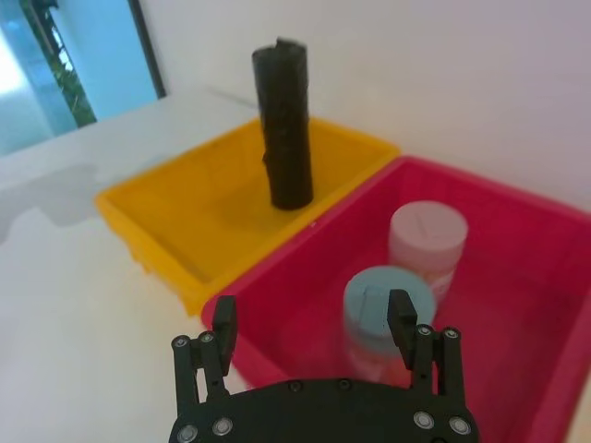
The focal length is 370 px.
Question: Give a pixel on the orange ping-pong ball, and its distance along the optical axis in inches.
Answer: Not visible

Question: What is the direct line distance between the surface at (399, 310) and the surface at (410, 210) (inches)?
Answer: 4.7 inches

